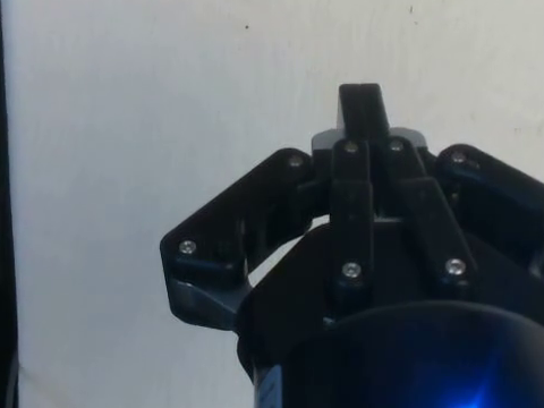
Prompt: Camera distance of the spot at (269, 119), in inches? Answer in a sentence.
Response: The camera is separated from the spot at (269, 119) by 20.7 in.

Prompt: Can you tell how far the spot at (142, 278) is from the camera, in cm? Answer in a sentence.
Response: The spot at (142, 278) appears at a camera distance of 59.5 cm.

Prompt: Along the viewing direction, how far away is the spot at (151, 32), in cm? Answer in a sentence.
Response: From where the picture was taken, the spot at (151, 32) is about 50.6 cm away.

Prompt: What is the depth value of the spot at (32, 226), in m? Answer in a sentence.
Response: The spot at (32, 226) lies at roughly 0.581 m from the camera.

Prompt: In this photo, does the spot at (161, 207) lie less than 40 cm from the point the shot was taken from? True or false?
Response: False.

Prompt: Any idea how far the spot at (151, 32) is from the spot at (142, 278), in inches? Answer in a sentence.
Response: distance from the spot at (151, 32) to the spot at (142, 278) is roughly 8.3 in

